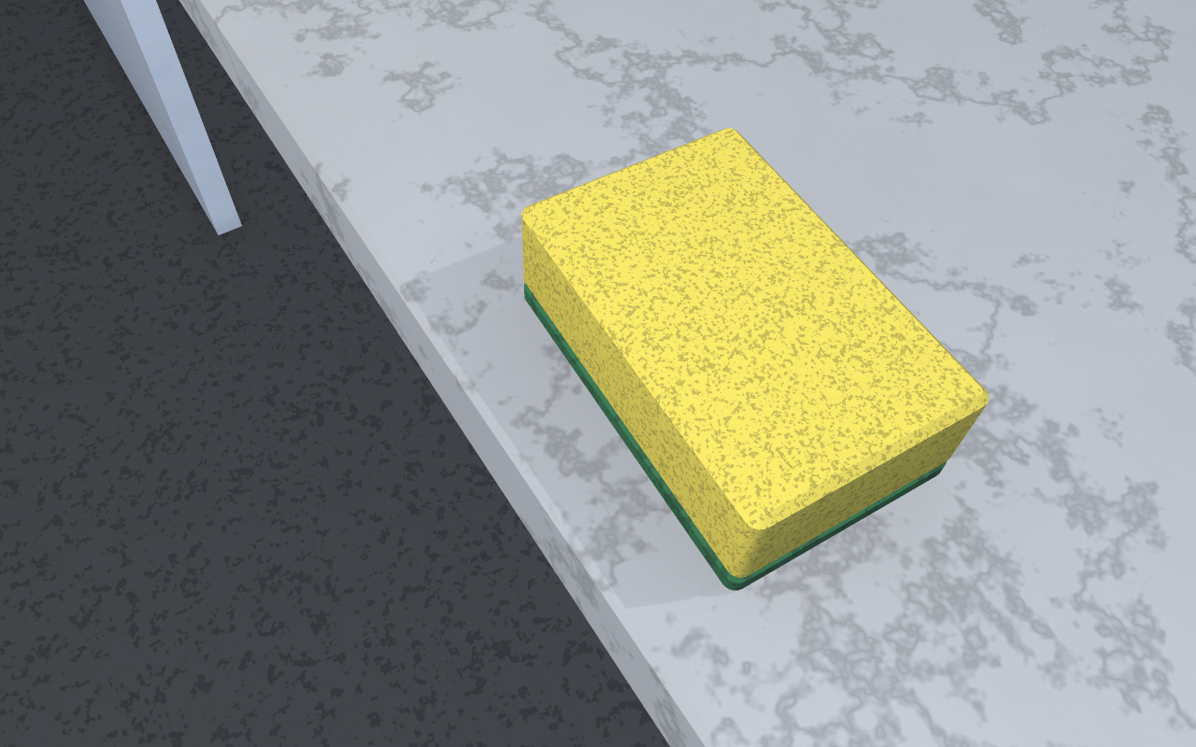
**Which is further into the scene, the sponge at pixel (742, 351) or the spot at pixel (526, 297)? Answer in a sentence.**
The farther one is the spot at pixel (526, 297).

**How far does the spot at pixel (705, 349) lie from the point of view of this shot? Tell me briefly.**
Roughly 20.1 centimeters.

**Could you estimate how far the spot at pixel (1105, 412) is from the camera? Tell me briefly.**
Roughly 23.6 centimeters from the viewpoint.

**More than 30 centimeters between the camera and the spot at pixel (770, 404)?**
no

